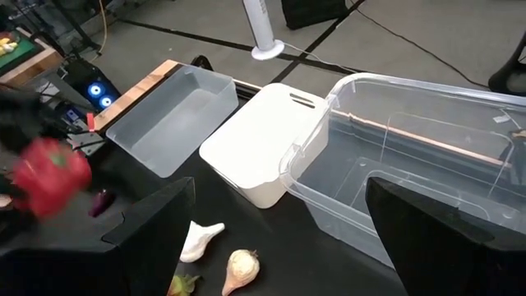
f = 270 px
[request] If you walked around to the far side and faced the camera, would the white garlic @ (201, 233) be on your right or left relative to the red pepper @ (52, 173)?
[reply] Left
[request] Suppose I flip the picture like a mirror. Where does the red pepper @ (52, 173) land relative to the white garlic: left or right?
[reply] Right
